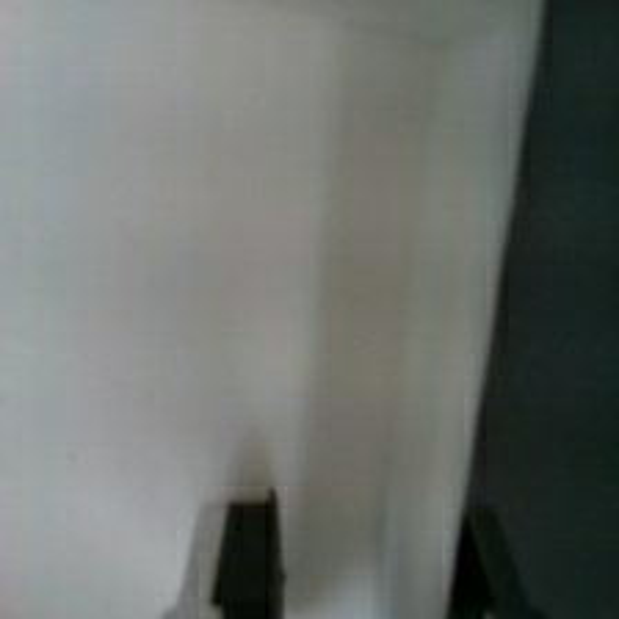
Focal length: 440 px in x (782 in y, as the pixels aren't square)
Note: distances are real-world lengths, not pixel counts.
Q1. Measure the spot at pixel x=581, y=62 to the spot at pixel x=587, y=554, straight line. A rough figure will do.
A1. roughly 12 centimetres

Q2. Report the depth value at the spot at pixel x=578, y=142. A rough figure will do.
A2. roughly 17 centimetres

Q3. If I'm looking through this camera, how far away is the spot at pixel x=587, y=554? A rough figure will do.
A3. roughly 19 centimetres

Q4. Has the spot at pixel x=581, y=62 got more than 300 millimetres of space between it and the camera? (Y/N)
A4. N

